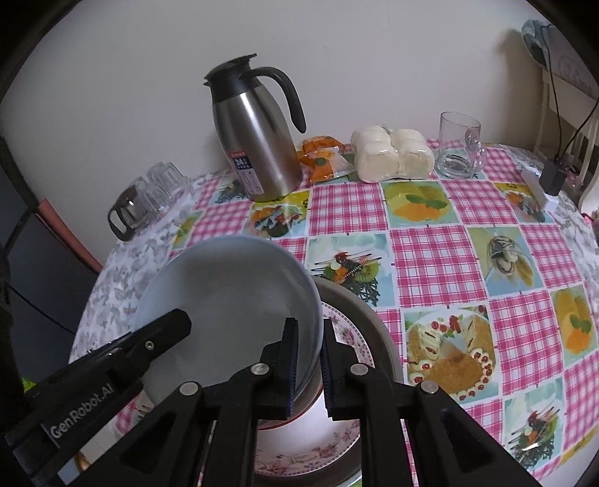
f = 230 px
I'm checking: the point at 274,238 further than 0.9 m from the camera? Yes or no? No
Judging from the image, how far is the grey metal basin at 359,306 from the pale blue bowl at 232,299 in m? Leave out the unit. 0.117
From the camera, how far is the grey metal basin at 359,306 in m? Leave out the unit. 0.209
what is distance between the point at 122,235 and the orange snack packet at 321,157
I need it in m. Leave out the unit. 0.552
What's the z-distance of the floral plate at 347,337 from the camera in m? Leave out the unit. 0.207
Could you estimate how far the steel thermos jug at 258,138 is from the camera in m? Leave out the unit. 0.335
